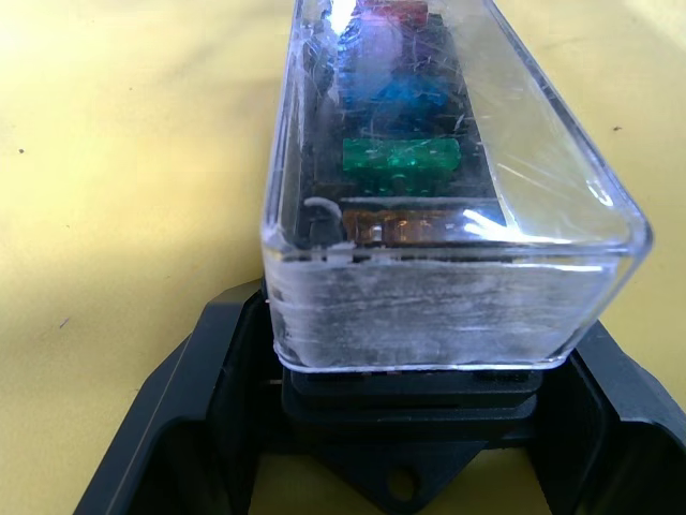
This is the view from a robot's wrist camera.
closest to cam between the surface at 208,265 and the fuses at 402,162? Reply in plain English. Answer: Between the surface at 208,265 and the fuses at 402,162, the one more in the foreground is the fuses at 402,162.
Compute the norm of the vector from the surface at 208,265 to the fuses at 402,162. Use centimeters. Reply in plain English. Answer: The actual distance between the surface at 208,265 and the fuses at 402,162 is close to 5.6 centimeters.
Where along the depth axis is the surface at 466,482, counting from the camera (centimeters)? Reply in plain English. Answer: The surface at 466,482 has a depth from the camera of 7.7 centimeters.
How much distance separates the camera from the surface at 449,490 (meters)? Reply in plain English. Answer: The surface at 449,490 appears at a camera distance of 0.075 meters.
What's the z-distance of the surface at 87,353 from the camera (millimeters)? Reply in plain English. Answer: The range from the camera to the surface at 87,353 is 90 millimeters.
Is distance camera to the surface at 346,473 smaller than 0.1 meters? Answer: Yes
